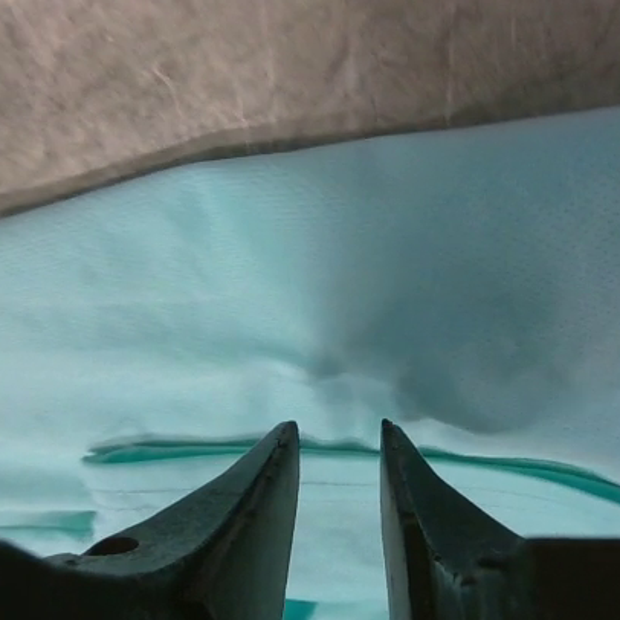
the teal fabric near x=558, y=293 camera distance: 131 millimetres
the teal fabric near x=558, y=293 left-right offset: 49 millimetres right
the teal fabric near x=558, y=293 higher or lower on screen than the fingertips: higher
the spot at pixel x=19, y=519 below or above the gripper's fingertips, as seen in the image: below
